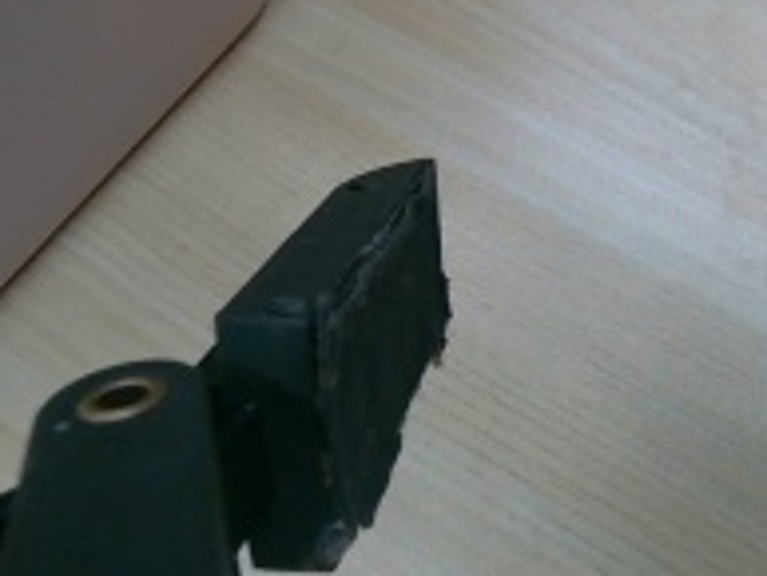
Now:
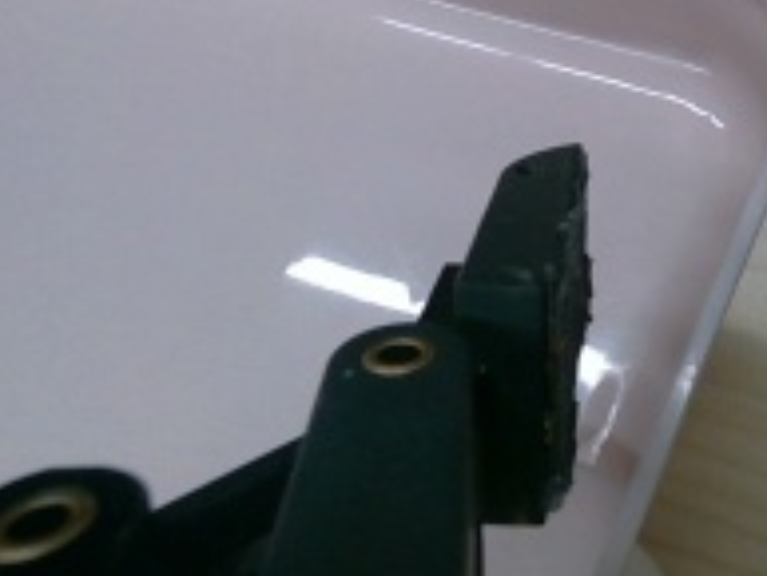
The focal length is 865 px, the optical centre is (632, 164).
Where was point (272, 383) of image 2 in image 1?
out of view
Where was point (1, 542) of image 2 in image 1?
on the gripper
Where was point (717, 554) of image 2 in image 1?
out of view
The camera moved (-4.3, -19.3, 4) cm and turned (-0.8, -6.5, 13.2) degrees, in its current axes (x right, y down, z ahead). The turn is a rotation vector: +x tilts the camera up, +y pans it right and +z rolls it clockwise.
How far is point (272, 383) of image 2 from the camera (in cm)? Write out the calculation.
Same point in image 1: out of view, so can't triangulate
Depth: about 17.8 cm
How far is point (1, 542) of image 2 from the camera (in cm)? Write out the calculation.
Same point in image 1: it moves with the camera, so can't triangulate
Depth: about 5.6 cm
